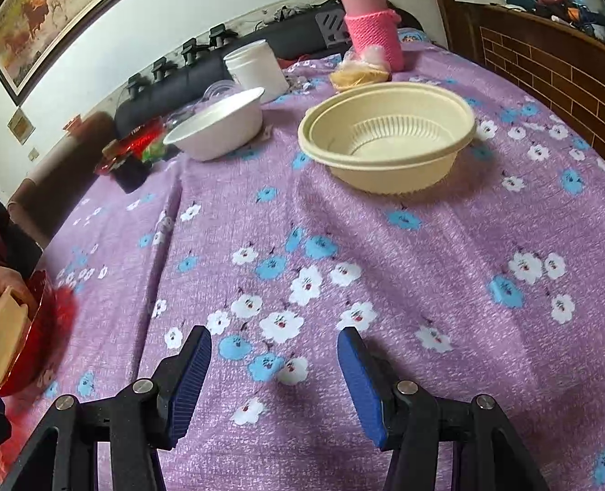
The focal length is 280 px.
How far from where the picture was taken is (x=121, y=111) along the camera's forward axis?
1.32m

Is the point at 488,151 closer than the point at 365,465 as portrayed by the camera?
No

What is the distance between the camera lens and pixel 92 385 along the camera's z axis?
6.47 inches

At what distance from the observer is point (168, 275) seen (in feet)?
0.74

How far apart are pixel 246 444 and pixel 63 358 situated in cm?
23.6

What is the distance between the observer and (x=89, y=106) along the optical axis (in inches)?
54.45

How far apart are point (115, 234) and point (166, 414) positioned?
0.34 m

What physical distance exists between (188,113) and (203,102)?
31mm

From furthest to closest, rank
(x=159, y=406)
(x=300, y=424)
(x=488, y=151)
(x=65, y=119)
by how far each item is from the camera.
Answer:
1. (x=65, y=119)
2. (x=488, y=151)
3. (x=300, y=424)
4. (x=159, y=406)

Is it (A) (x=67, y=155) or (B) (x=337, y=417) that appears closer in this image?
(B) (x=337, y=417)

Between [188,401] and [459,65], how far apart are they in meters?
0.46

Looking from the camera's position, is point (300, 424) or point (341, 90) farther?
point (341, 90)

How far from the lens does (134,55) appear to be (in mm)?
1205

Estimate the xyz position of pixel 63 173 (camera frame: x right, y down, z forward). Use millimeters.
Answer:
(-1281, -419, 1079)

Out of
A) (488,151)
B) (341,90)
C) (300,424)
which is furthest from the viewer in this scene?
(341,90)

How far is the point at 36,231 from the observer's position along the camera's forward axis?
3.023ft

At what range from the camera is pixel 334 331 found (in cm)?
14.5

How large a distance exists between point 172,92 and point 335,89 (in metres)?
1.28

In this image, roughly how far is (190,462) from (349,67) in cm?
46.7

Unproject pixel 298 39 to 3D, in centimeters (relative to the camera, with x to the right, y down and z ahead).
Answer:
(1.1, -101.3, 110.8)

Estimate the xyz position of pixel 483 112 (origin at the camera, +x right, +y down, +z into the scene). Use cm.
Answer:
(18.8, -13.5, 21.9)

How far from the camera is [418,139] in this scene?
22.7cm

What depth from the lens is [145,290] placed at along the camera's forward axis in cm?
21.3
